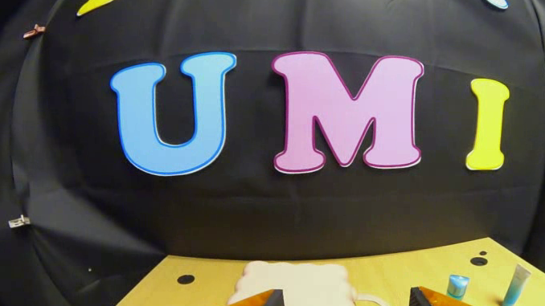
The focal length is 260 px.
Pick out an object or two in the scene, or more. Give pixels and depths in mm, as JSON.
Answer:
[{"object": "tube", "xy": [514, 286], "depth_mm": 264}, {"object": "small blue jar", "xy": [457, 286], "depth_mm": 307}]

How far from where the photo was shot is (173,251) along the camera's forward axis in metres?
0.729

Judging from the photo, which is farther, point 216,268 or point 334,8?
point 216,268

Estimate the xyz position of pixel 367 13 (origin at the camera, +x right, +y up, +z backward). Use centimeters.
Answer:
(20.5, 40.5, -52.5)

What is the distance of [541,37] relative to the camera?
0.425 metres

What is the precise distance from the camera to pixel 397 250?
0.625m

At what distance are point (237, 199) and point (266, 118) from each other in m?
0.238

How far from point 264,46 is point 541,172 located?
3.199ft

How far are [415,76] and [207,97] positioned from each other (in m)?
0.497

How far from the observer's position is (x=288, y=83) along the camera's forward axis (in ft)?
1.858

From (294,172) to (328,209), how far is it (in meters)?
0.141

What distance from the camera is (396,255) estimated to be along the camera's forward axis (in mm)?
621

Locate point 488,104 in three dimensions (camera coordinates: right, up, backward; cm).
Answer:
(57.2, 17.2, -51.0)

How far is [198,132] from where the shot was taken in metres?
0.599

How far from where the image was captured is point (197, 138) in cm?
60.2

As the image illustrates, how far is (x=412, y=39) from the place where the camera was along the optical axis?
52.1 centimetres
